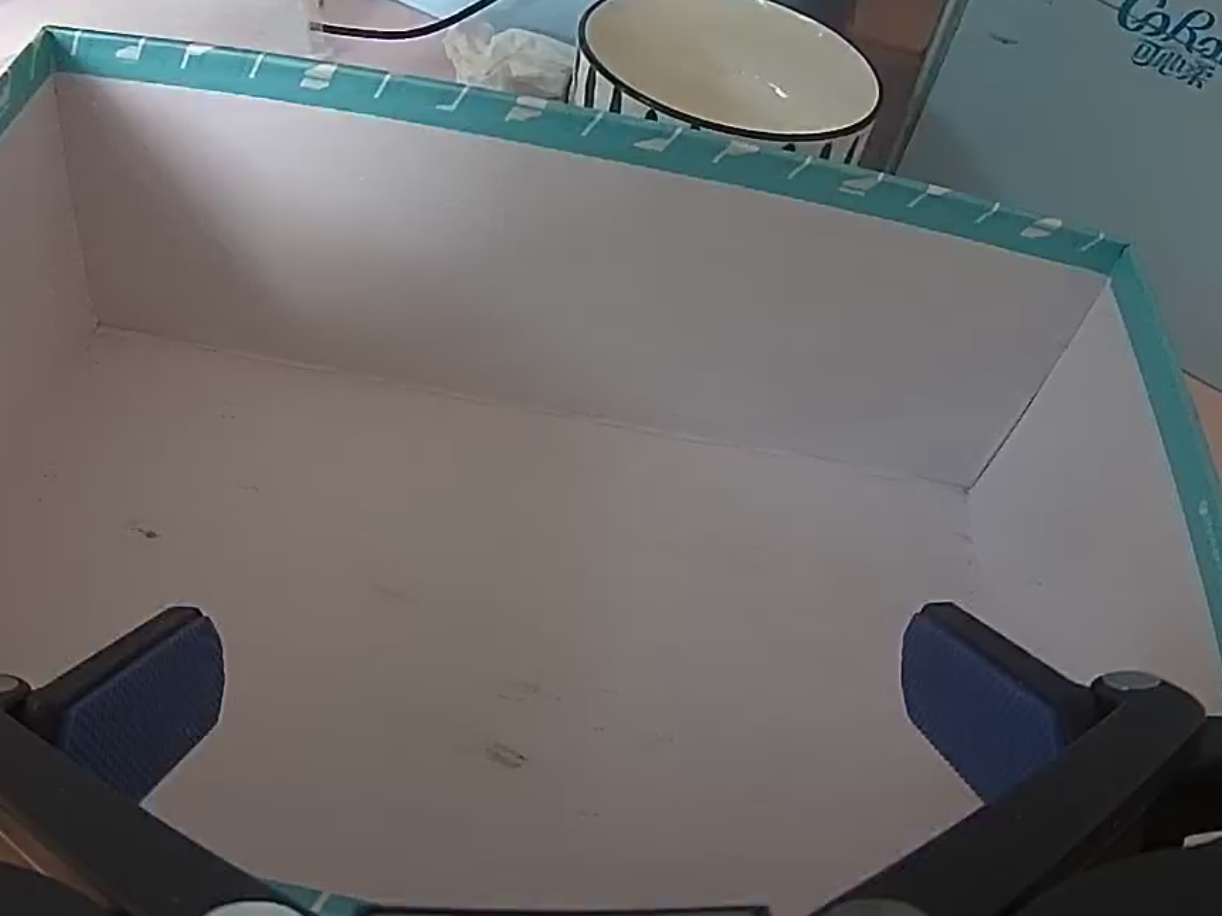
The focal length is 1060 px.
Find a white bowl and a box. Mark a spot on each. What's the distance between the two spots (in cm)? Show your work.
White bowl: at (709, 57), depth ~ 39.5 cm
Box: at (560, 453), depth ~ 32.8 cm
Gap across the image ~ 15.7 cm
Depth gap = 39.5 - 32.8 = 6.7 cm
Total distance = sqrt(gap across the image**2 + depth gap**2) = sqrt(15.7**2 + 6.7**2) = 17.1 cm
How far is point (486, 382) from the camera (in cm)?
33.0
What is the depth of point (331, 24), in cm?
47.7
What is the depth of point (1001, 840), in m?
0.069
